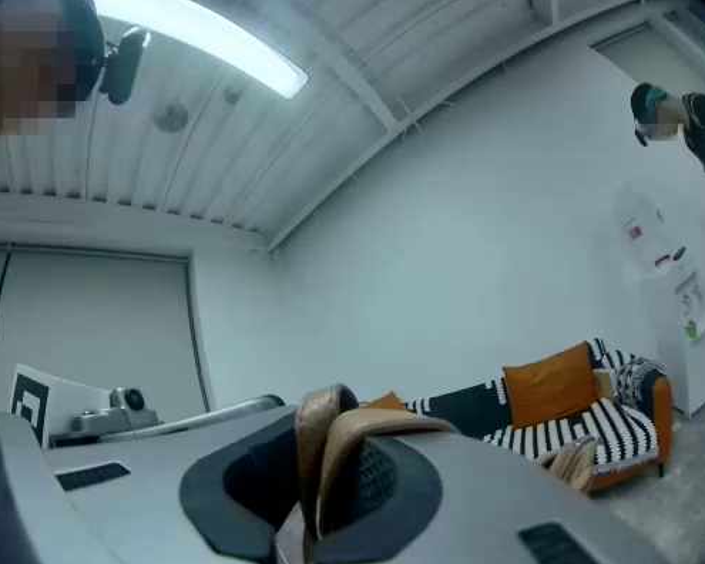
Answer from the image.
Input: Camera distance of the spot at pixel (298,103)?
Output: 4.5 feet
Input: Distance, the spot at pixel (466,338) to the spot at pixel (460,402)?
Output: 1.5 feet
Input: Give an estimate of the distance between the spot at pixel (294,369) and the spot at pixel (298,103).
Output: 8.1 feet
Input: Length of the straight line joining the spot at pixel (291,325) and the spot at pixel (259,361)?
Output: 2.0 feet
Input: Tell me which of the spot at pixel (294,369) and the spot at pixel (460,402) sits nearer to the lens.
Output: the spot at pixel (460,402)
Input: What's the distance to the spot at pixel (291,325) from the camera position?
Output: 7.9 feet
